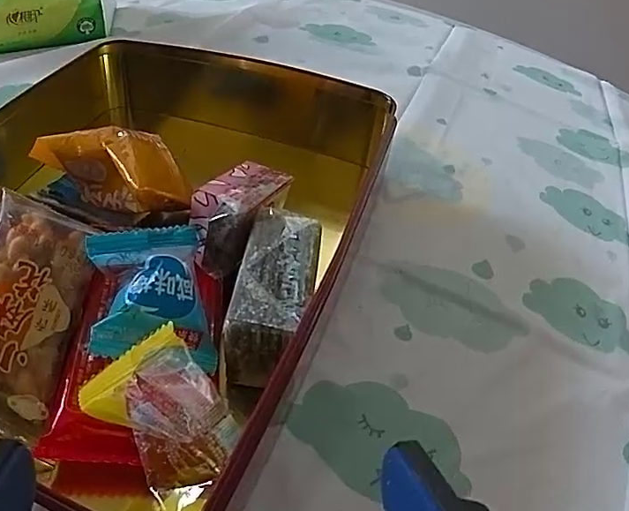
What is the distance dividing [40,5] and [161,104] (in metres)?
0.178

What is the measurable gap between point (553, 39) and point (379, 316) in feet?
3.568

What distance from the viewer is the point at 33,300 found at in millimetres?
170

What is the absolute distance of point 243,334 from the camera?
0.170 meters

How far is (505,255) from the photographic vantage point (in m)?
0.272

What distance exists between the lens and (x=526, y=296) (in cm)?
25.2

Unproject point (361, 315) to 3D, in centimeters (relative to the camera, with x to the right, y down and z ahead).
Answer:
(2.0, 2.5, 22.9)

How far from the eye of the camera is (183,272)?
180 mm

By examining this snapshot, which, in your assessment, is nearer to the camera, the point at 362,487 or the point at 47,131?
the point at 362,487

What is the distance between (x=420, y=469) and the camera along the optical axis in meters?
0.103

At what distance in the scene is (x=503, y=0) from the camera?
1.050m

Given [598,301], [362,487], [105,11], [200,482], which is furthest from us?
[105,11]

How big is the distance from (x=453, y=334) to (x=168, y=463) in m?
0.136

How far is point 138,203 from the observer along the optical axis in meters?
0.210

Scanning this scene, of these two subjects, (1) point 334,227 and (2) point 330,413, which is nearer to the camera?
(2) point 330,413

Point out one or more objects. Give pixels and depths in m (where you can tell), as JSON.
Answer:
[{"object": "orange packet", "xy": [119, 171], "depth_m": 0.206}, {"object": "blue-wrapped sweet", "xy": [148, 293], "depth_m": 0.168}, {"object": "red packet", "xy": [80, 434], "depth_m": 0.152}, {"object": "dark seeded bar", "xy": [272, 286], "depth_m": 0.182}, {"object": "yellow-edged clear sweet", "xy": [179, 408]}]

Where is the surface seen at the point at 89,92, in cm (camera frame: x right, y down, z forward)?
(-12.8, -9.8, 28.9)

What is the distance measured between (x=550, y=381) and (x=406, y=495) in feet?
0.472
